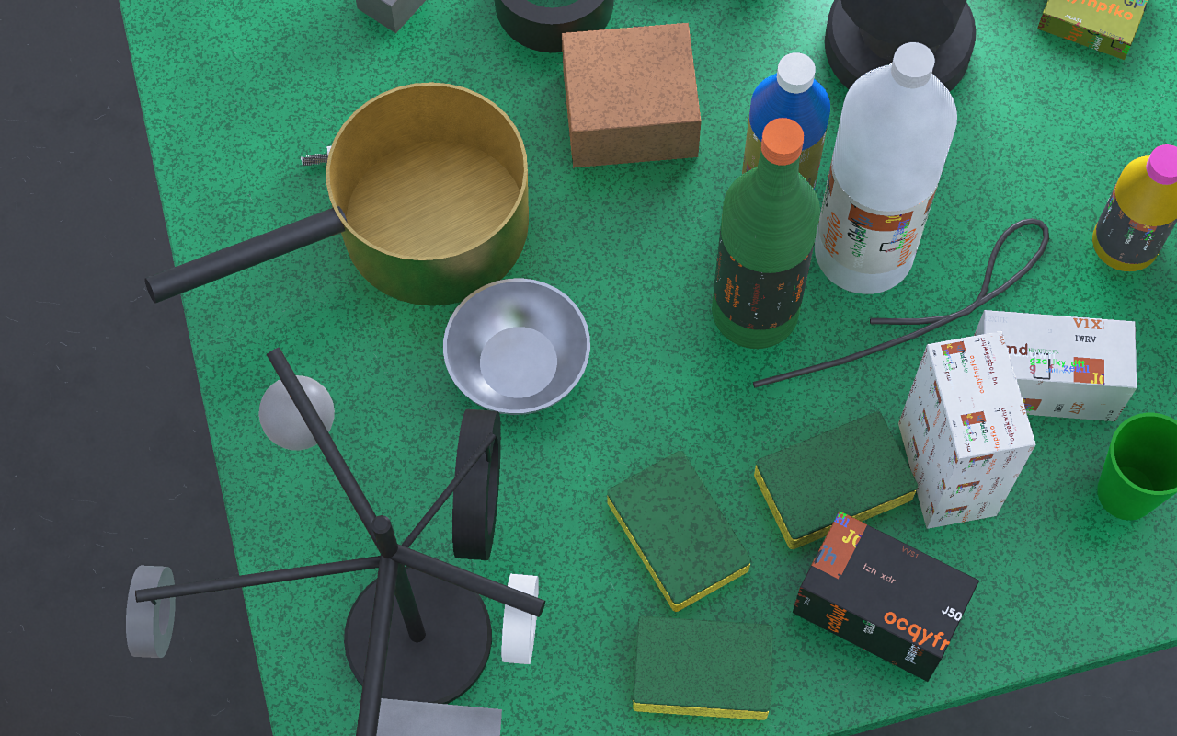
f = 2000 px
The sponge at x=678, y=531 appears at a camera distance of 5.3 feet.
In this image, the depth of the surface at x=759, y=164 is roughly 4.9 feet.
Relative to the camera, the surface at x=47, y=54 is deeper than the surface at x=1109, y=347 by 3.7 feet.
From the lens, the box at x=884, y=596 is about 5.1 feet away.
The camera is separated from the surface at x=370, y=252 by 5.5 feet.
